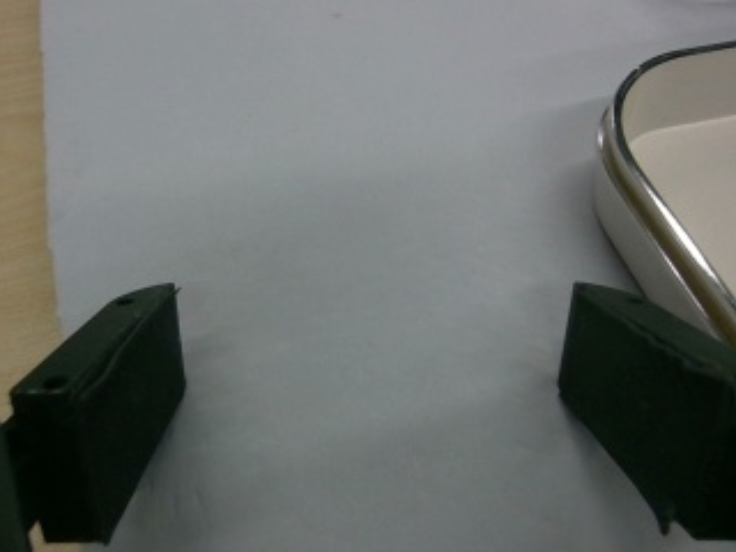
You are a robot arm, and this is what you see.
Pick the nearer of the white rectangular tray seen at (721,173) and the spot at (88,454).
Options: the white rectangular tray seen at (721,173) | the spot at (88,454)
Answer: the spot at (88,454)
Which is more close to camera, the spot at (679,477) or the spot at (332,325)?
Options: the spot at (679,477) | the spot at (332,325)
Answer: the spot at (679,477)
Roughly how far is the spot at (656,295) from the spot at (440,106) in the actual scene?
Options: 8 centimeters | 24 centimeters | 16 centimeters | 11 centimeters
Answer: 8 centimeters
